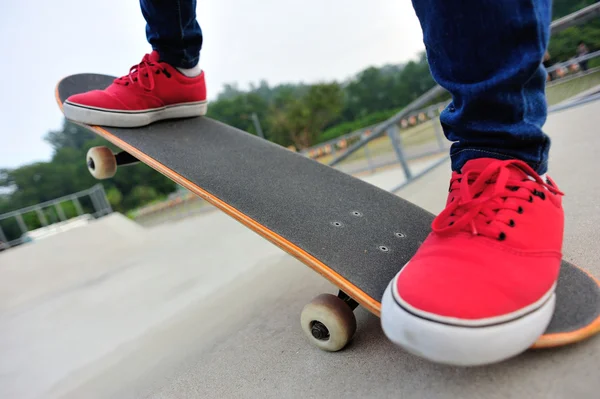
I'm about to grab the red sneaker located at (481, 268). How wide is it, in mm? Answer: roughly 93 mm
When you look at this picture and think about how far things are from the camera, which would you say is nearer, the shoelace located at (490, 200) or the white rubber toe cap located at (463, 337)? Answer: the white rubber toe cap
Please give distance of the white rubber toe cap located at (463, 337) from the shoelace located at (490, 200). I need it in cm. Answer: roughly 10.4 cm
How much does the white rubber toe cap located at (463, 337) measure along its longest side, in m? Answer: roughly 0.093 m
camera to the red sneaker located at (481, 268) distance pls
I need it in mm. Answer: roughly 276 mm
